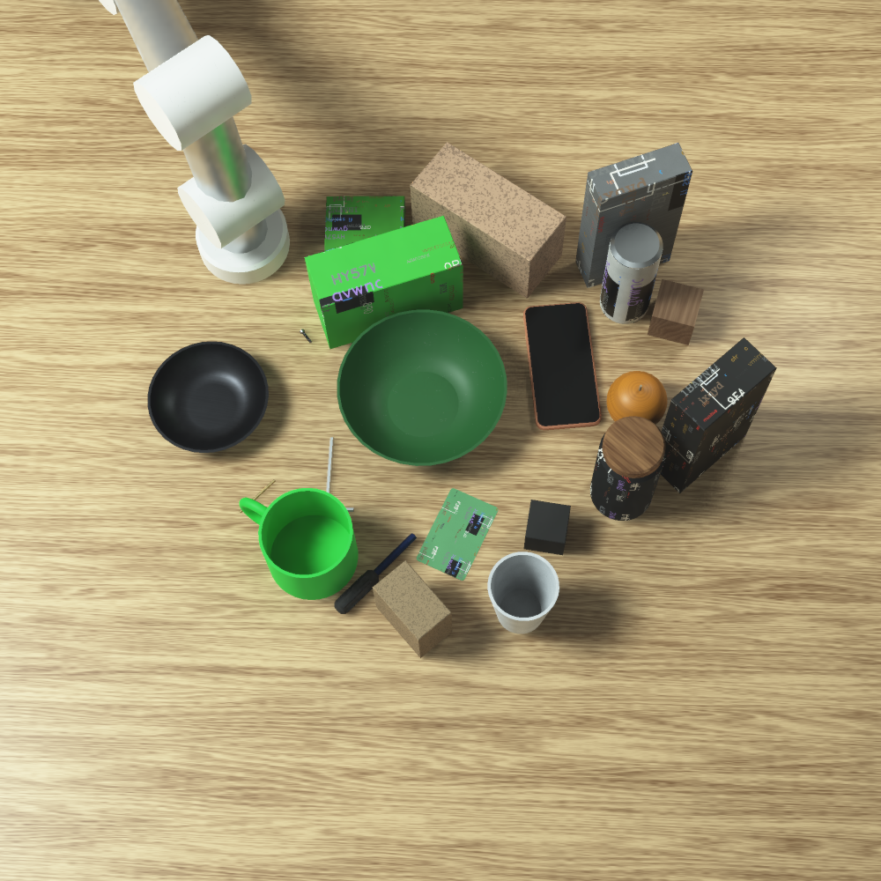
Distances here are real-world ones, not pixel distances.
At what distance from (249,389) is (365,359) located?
12.7cm

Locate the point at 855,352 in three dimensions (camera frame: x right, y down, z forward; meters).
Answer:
(0.442, -0.093, 1.606)

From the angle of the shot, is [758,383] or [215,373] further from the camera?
[215,373]

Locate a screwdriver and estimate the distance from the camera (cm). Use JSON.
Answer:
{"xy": [368, 580], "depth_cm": 150.5}

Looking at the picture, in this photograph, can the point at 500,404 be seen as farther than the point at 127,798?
Yes

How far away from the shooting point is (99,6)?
1788 mm

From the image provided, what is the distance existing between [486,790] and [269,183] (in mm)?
644

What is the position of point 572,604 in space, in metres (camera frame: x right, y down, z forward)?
(0.132, 0.164, 1.509)

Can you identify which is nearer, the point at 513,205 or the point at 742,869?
the point at 742,869

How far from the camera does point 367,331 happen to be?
1568mm

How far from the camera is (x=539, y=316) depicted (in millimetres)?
1619

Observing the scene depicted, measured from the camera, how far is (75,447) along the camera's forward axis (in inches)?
62.22

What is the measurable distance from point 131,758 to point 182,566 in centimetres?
19.6

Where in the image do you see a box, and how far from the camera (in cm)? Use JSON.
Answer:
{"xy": [632, 200], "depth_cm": 149.0}

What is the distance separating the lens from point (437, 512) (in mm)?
1548

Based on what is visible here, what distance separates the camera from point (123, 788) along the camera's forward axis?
4.755 ft

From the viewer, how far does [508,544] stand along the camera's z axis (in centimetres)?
153.4

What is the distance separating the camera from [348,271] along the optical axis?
1538 millimetres

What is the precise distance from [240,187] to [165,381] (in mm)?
222
